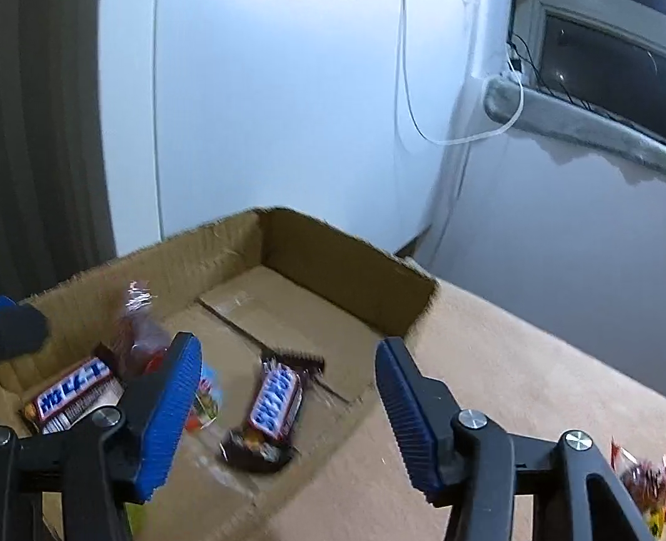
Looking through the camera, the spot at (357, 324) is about 12 inches away.
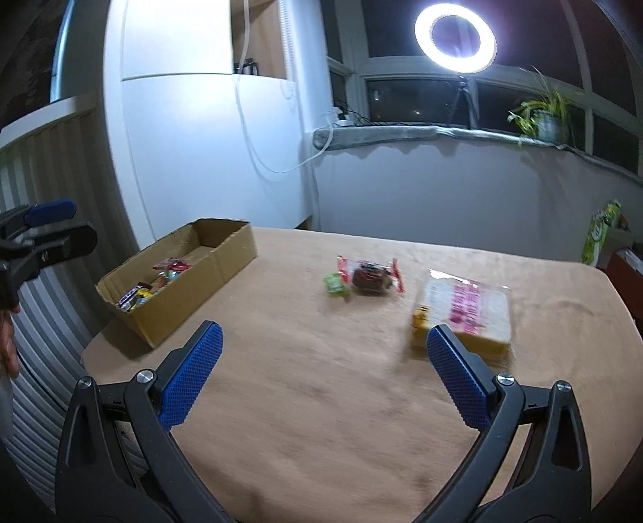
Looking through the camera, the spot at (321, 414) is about 7 inches away.
